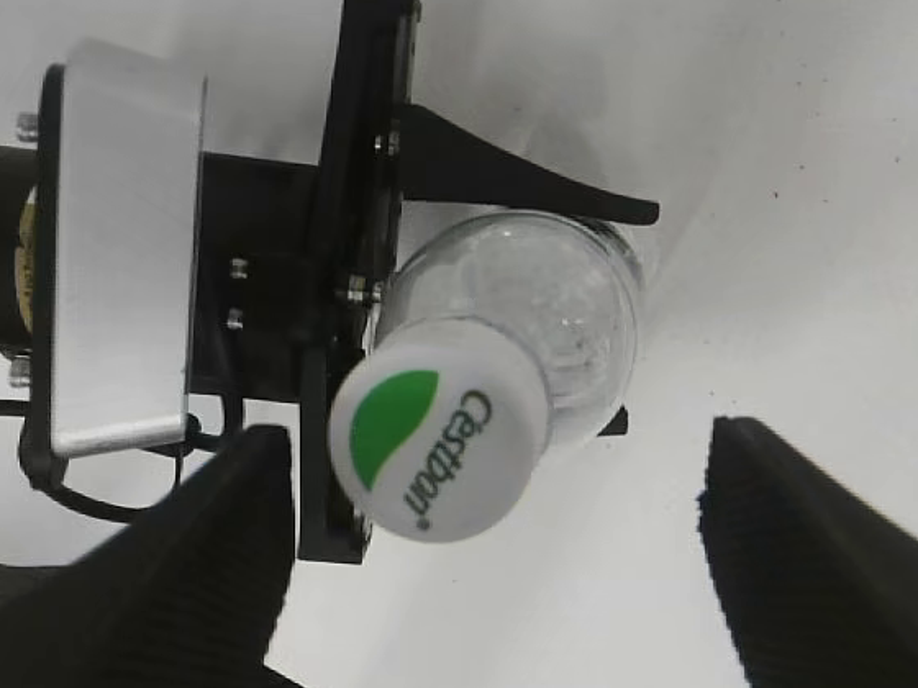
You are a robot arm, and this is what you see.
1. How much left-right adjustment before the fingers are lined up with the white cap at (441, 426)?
Left: 0.9 centimetres
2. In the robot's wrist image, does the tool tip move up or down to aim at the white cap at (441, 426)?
Up
